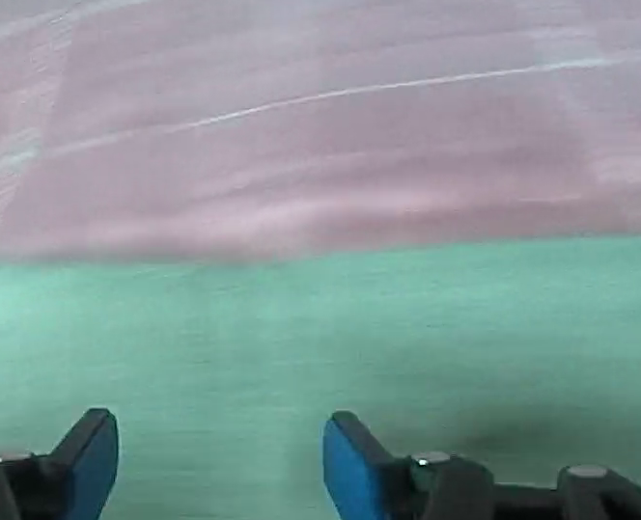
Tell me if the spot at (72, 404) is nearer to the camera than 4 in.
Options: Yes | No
No
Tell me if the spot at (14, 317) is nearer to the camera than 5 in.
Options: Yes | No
No
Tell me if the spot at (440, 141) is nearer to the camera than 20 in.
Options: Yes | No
Yes
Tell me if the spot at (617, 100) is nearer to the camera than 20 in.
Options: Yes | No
Yes
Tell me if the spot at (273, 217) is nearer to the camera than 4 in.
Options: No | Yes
No
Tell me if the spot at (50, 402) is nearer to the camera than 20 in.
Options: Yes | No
Yes
